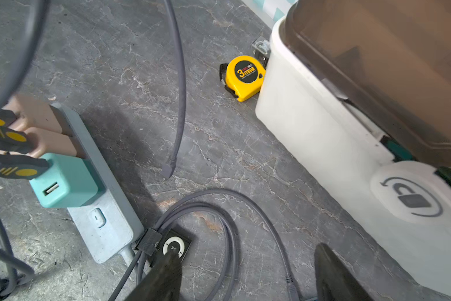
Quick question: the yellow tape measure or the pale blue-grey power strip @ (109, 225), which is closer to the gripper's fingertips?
pale blue-grey power strip
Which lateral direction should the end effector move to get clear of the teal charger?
right
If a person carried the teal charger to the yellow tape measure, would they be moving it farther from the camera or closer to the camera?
farther
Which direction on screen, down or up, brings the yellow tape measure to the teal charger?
down
